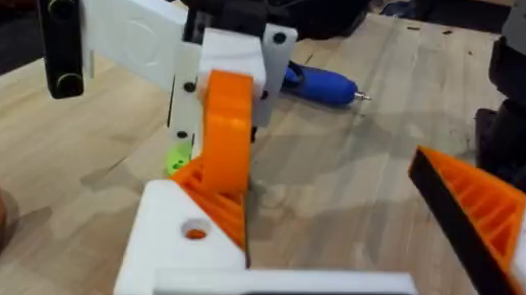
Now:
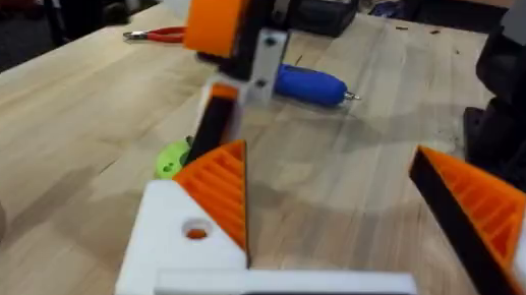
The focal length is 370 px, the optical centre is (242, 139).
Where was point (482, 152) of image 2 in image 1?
[495, 152]
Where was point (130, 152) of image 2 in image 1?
[140, 149]
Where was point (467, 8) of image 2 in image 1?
[481, 8]
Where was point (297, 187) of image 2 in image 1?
[306, 186]
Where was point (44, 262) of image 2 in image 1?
[55, 256]
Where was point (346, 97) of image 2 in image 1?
[356, 97]
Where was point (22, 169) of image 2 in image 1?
[35, 164]
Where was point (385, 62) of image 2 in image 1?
[396, 62]
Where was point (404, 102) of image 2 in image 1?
[415, 102]
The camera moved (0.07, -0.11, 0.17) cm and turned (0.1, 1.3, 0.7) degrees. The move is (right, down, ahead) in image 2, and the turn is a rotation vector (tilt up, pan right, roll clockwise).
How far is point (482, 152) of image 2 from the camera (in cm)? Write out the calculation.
Same point in image 1: (495, 152)
Lens distortion: small
With the camera's turn undone = (495, 152) rotated by (-0.1, -1.3, -0.7) degrees = (483, 149)
Parallax in y = 149 - 152 = -3 px, too small to triangulate
Depth ≈ 45.7 cm
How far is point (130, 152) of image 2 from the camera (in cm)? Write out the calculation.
Same point in image 1: (140, 149)
Lens distortion: small
With the camera's turn undone = (140, 149) rotated by (-0.1, -1.3, -0.7) degrees = (131, 151)
Parallax in x = 131 - 130 = 1 px, too small to triangulate
Depth ≈ 45.3 cm
